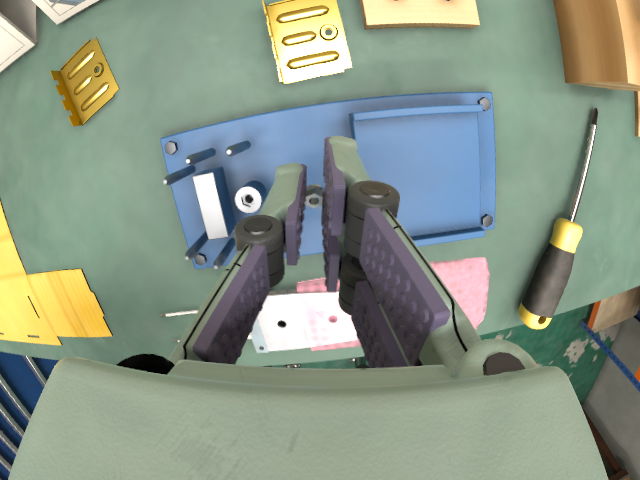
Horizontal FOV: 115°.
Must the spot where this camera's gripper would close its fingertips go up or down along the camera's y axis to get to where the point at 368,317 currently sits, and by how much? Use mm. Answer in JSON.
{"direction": "down", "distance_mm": 38}

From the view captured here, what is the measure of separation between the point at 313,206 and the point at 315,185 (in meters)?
0.010

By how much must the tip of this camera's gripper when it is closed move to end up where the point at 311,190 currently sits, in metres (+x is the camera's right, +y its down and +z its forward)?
(-0.002, -0.006, 0.016)

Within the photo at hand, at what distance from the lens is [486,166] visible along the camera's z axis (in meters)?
0.205

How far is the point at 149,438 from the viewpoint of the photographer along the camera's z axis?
0.096ft

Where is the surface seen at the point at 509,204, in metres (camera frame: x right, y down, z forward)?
(0.151, -0.028, 0.223)

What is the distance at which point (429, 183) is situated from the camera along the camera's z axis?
188mm

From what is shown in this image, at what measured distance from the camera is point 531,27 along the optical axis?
0.553ft

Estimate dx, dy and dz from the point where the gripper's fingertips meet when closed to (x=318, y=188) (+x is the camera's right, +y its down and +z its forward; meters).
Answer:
(0.002, -0.007, 0.016)

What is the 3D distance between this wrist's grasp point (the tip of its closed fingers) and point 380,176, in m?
0.073

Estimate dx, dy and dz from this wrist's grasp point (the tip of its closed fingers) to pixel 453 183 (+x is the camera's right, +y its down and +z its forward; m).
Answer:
(0.087, -0.019, 0.059)

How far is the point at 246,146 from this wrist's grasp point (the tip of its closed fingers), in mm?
85

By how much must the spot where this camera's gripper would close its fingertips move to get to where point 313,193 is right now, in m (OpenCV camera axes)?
(-0.001, -0.005, 0.014)

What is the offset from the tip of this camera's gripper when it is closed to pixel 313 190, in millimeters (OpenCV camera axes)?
(-1, -6, 15)

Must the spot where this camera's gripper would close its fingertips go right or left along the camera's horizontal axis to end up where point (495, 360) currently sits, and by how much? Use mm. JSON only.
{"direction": "right", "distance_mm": 30}

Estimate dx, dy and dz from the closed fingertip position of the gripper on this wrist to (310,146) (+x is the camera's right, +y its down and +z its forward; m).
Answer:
(-0.004, -0.045, 0.073)

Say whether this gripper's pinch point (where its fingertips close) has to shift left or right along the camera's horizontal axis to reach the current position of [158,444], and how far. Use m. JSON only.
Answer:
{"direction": "left", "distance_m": 0.017}

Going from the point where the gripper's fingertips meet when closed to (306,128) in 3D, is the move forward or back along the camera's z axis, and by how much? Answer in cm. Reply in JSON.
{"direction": "forward", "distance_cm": 6.8}
